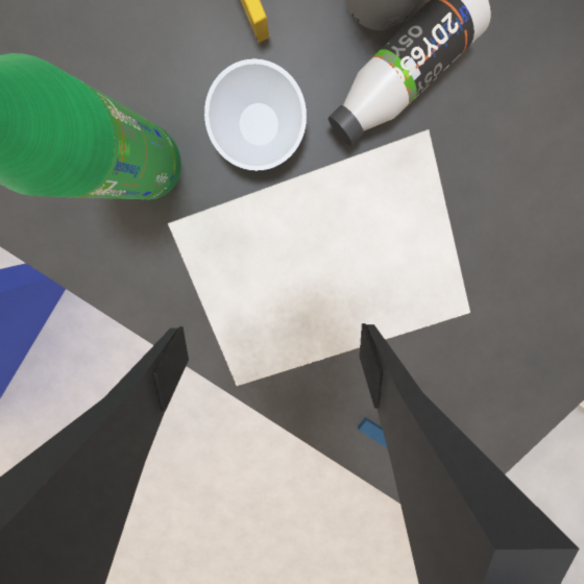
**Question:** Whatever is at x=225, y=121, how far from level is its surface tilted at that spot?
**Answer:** Roughly 52°.

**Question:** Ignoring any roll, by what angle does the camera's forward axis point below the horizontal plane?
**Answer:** Roughly 76°.

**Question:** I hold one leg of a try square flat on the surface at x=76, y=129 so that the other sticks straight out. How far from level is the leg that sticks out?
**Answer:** Roughly 27°.

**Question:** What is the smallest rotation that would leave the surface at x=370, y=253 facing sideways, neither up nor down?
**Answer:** Roughly 90°.

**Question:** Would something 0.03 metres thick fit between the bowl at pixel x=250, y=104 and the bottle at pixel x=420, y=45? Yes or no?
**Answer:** No.

